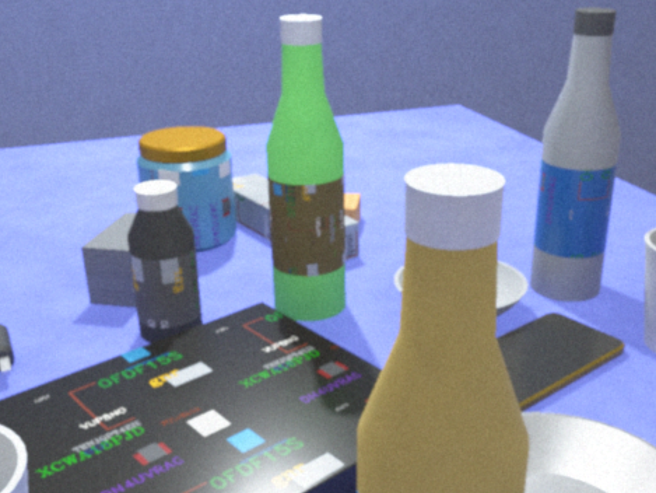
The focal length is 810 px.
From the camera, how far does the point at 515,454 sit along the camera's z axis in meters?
0.262

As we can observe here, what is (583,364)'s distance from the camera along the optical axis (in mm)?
566

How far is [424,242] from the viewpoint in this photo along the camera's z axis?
24.1 cm

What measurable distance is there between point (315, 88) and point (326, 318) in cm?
18.3

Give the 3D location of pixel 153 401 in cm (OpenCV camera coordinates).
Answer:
(-10.9, 9.6, 50.5)

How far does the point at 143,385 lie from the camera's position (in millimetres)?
522

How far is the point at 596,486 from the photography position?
0.452m

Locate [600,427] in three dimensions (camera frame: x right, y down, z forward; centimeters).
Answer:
(16.2, 10.7, 47.2)

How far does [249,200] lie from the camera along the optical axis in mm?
822

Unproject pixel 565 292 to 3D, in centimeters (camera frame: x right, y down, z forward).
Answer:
(19.9, 3.8, 67.1)

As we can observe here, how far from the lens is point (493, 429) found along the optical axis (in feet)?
0.839

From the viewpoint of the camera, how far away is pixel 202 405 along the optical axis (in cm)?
49.9

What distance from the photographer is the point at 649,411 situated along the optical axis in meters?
0.526
